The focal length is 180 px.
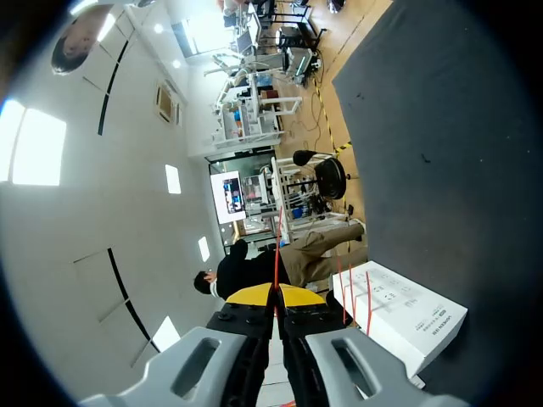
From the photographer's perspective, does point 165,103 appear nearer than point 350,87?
No

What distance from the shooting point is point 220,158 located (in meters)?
5.509

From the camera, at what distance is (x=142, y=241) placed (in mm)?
1917

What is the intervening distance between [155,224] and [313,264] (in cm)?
242.4

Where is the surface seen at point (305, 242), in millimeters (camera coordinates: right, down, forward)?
(240, 278, 1411)

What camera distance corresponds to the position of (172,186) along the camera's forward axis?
3.182 m

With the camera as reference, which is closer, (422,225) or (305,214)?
(422,225)

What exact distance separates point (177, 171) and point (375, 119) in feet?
13.295

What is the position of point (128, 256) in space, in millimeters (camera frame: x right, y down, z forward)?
(-1774, 589, 1546)

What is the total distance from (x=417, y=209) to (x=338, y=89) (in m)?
0.331

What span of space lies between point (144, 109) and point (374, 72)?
10.776ft

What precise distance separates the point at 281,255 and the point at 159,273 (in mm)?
2059

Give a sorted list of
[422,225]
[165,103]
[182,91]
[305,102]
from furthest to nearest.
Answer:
[182,91], [165,103], [305,102], [422,225]

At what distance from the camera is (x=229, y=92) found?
13.551 ft

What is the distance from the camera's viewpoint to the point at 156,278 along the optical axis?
6.672ft

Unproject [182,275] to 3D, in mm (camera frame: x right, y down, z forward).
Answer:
(-1785, 1312, 2916)

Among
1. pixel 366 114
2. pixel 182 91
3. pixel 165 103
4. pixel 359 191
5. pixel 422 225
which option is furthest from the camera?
pixel 182 91

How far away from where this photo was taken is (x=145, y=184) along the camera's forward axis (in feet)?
7.162

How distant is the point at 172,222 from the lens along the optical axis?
9.770ft

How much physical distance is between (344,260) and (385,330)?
1.350 m

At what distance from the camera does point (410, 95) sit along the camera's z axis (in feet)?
0.556

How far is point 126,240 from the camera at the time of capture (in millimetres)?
1584

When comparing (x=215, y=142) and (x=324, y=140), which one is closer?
(x=324, y=140)
